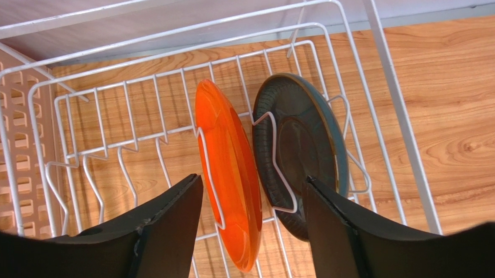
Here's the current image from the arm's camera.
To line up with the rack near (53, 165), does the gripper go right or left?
Left.

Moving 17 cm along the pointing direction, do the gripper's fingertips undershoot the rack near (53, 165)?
No.

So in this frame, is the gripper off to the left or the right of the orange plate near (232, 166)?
Right.

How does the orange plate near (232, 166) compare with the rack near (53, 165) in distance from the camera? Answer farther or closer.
Closer.

